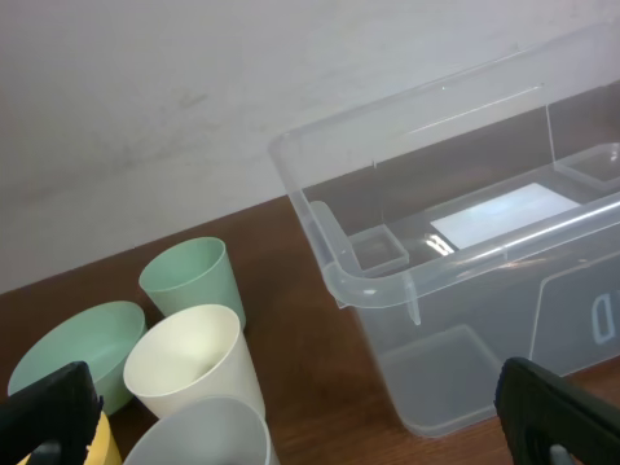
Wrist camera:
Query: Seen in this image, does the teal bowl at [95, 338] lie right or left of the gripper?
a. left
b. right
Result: a. left
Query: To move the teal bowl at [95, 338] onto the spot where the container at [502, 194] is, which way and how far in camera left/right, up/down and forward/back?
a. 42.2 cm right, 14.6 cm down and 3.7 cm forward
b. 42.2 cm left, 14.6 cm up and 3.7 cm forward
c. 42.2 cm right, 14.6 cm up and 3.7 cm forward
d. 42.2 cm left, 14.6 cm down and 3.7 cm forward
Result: c. 42.2 cm right, 14.6 cm up and 3.7 cm forward
